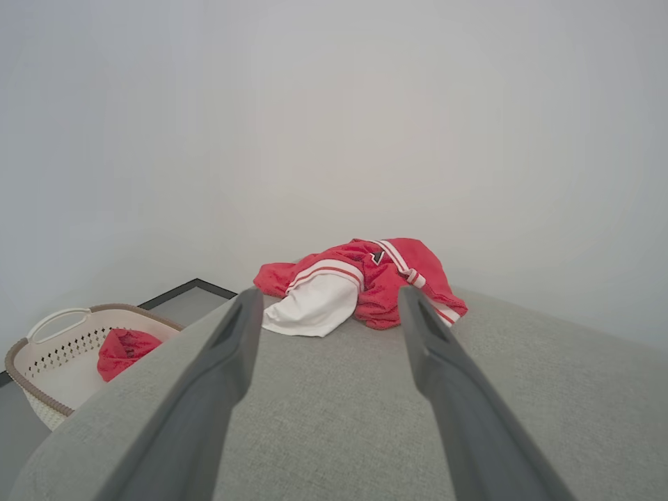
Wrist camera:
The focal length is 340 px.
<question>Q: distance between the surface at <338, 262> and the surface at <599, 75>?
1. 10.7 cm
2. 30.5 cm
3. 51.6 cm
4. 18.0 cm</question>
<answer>3</answer>
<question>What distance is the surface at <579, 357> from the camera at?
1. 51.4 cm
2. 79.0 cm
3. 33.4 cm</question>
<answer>3</answer>
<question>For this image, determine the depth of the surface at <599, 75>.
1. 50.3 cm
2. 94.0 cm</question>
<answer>1</answer>
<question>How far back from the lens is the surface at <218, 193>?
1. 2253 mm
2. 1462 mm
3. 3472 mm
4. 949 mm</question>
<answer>4</answer>
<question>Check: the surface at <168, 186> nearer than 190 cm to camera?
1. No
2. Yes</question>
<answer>2</answer>
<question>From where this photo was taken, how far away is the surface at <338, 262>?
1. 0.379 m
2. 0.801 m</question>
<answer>1</answer>
